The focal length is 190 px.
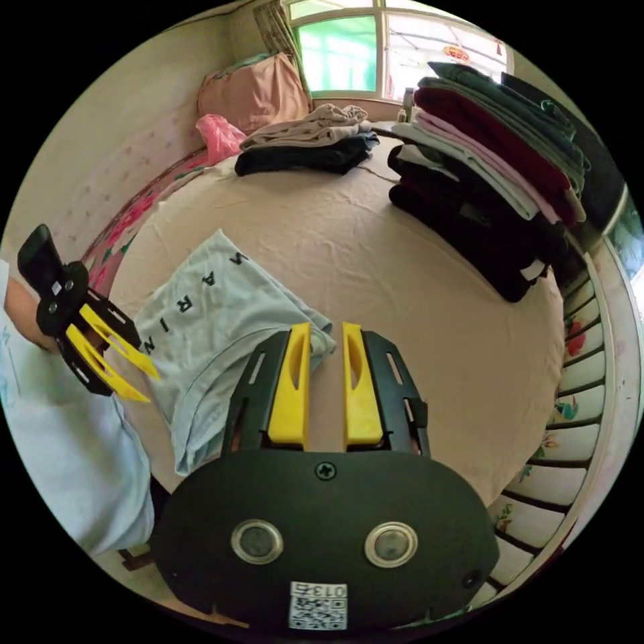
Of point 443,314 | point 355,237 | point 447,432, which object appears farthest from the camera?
point 355,237

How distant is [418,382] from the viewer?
218 millimetres

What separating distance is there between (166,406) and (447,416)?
0.400 metres

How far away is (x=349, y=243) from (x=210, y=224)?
34.5cm

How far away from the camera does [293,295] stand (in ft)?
0.891

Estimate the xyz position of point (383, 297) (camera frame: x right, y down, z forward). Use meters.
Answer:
(0.093, -0.043, 0.266)

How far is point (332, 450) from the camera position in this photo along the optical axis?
0.199 m

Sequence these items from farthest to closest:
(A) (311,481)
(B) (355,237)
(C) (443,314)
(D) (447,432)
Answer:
(B) (355,237), (C) (443,314), (D) (447,432), (A) (311,481)

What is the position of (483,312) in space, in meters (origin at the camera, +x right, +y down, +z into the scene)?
(0.273, -0.024, 0.245)

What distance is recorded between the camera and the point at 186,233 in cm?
38.0

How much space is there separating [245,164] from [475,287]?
71.3 cm

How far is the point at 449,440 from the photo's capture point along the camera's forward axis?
18.4 cm

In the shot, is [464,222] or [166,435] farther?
[464,222]

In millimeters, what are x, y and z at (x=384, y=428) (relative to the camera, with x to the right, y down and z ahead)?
(23, 37, 60)

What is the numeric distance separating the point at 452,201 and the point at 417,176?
0.082 meters

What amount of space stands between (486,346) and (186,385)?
450mm

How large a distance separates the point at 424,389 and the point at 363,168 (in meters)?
0.593

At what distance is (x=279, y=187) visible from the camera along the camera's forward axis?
414 mm

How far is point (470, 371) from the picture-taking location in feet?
0.702

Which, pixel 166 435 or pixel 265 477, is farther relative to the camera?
pixel 166 435

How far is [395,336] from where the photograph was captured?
24.3cm

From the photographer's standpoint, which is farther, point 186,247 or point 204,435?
point 186,247

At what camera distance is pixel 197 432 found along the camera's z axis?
198mm
